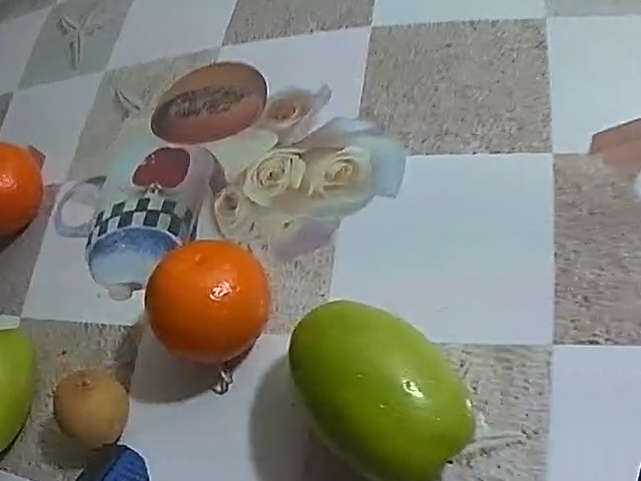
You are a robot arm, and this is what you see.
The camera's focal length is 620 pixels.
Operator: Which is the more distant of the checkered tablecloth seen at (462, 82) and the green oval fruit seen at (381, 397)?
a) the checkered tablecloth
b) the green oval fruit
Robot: a
